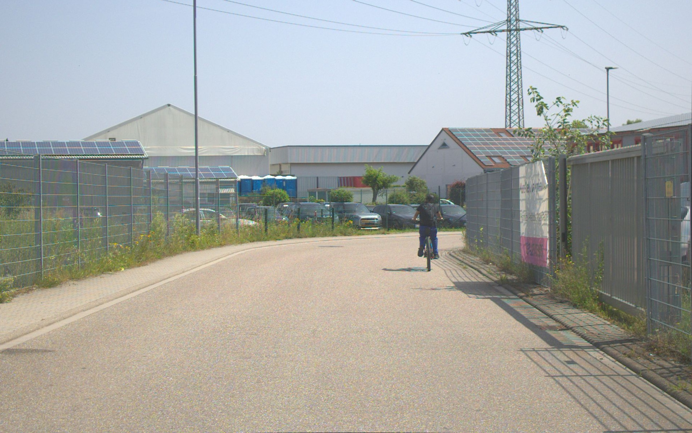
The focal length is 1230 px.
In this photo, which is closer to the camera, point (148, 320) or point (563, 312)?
point (148, 320)

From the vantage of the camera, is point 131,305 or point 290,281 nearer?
point 131,305

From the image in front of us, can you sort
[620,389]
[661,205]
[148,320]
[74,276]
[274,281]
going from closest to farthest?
[620,389]
[661,205]
[148,320]
[74,276]
[274,281]

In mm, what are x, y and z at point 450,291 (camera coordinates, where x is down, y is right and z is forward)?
(1270, 1721, 19853)

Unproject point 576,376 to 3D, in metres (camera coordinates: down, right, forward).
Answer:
(1.39, 1.98, 10.50)

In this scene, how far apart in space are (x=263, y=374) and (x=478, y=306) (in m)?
7.16

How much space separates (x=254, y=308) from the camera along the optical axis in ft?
53.9

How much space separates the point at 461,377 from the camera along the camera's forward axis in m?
10.4

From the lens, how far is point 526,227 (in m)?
23.5

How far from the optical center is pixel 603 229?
678 inches

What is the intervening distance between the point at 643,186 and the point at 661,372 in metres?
4.53

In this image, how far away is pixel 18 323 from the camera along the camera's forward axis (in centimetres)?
1389

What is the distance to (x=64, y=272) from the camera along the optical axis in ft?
65.2

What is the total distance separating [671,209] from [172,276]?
1159 centimetres

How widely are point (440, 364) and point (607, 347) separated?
2.18 metres

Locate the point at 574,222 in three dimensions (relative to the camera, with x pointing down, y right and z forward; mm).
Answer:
(148, 3527, 18848)

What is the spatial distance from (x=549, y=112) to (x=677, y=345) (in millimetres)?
9705

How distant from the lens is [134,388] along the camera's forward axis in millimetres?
9609

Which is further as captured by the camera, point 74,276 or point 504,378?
point 74,276

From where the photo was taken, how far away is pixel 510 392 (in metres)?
9.67

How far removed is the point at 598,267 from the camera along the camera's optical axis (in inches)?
694

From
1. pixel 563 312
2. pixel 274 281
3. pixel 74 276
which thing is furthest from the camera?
pixel 274 281

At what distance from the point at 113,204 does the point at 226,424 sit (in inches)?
642
